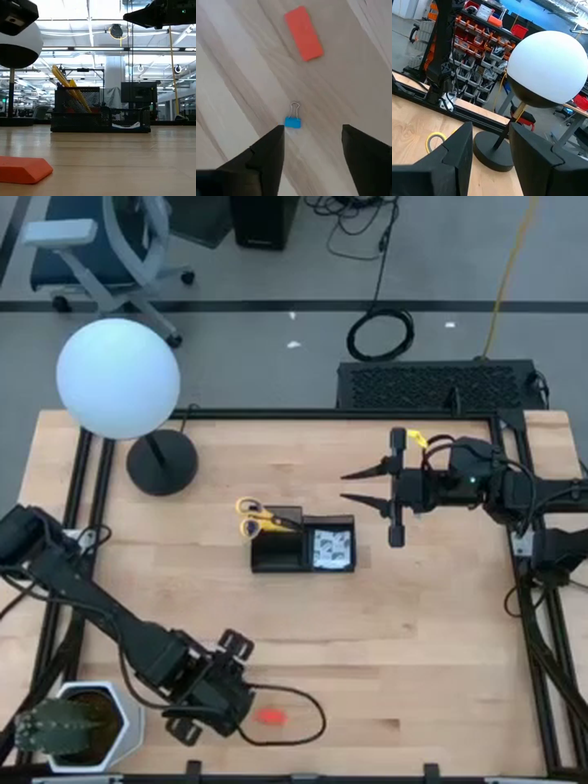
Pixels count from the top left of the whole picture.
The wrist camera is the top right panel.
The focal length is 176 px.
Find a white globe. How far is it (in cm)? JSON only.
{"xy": [548, 60], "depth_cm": 39.9}
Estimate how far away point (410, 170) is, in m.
0.034
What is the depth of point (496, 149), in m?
0.550
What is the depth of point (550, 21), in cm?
434.8
